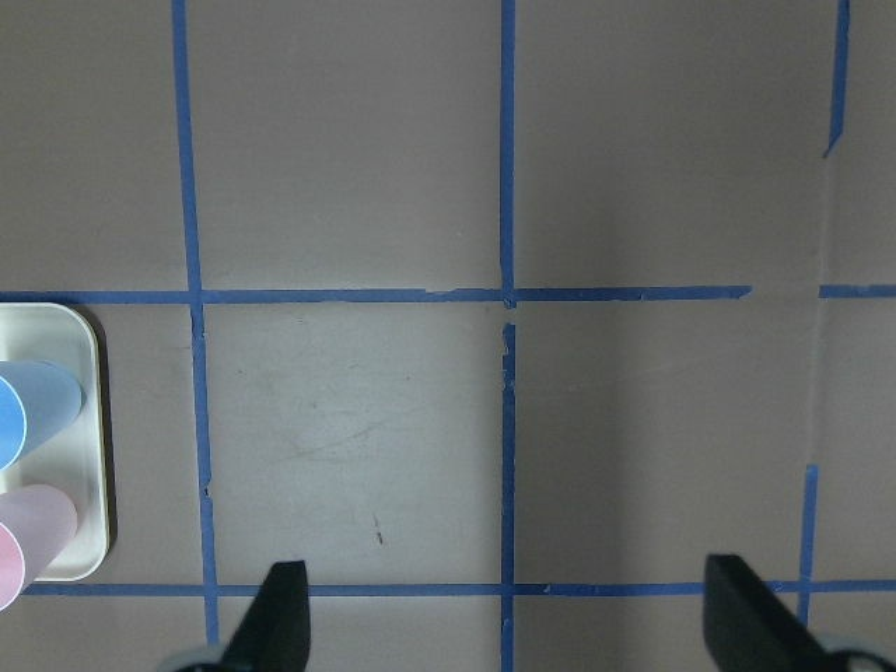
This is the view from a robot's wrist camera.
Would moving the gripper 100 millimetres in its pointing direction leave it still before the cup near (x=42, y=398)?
yes
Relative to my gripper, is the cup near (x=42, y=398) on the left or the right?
left
